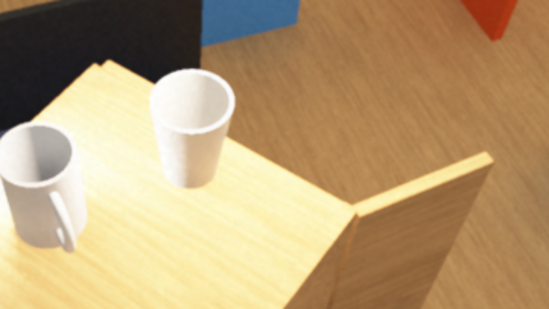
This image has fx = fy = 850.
Let me know the depth of the mug at (43,201). Measure in inches. Round it. Reply in plain English. From the viewpoint of this photo, the mug at (43,201) is 28 inches away.
What's nearer the camera in this picture, the cup at (190,111) or pixel (251,32)? Reply in plain English. Of pixel (251,32) and the cup at (190,111), the one nearer the lens is the cup at (190,111).
distance from the mug at (43,201) to pixel (251,32) (inches)? Round it. Reply in plain English. Measured point to point, the mug at (43,201) and pixel (251,32) are 86 inches apart.
For pixel (130,151) and pixel (534,79), which is farther from the camera? Reply in plain English. Between pixel (130,151) and pixel (534,79), the one lying at greater depth is pixel (534,79).
